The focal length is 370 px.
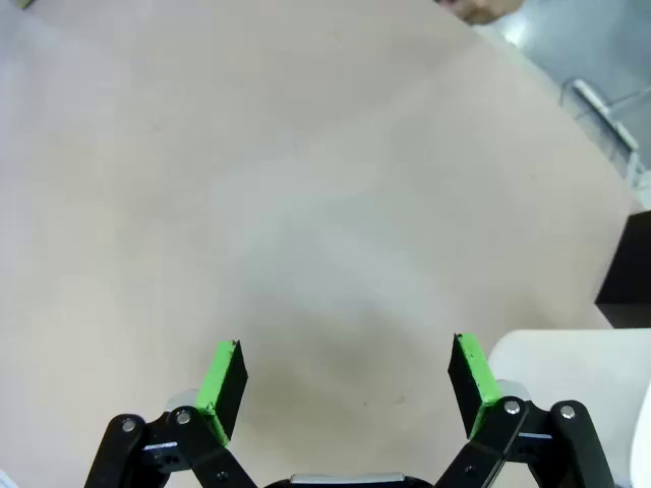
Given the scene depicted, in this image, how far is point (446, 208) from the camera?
10.53 inches

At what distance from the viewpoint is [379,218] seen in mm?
261

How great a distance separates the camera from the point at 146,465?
0.081m

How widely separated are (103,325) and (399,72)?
30.1cm

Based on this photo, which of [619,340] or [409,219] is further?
[409,219]

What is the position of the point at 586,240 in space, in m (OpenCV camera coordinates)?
(0.242, -0.013, 0.283)

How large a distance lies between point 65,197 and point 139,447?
235 millimetres

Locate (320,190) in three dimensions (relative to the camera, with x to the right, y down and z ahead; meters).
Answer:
(-0.003, -0.045, 0.257)

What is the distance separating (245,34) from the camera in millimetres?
262

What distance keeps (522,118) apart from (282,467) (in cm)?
35.0

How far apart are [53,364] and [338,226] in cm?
24.5

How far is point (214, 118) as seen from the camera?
253 mm

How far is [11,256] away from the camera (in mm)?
223

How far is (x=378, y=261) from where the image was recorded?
0.258m

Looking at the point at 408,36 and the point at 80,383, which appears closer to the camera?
the point at 80,383

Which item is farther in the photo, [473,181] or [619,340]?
[473,181]

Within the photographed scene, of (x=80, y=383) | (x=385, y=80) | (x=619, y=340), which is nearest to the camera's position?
(x=619, y=340)

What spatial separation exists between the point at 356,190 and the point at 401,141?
0.177 feet

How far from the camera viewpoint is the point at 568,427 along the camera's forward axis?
7.4cm

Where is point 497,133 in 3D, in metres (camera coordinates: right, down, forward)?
(0.147, -0.103, 0.280)

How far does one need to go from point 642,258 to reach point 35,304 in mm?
515

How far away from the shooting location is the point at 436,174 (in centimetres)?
26.9

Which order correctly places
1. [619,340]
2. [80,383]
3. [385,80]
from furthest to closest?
[385,80] > [80,383] > [619,340]
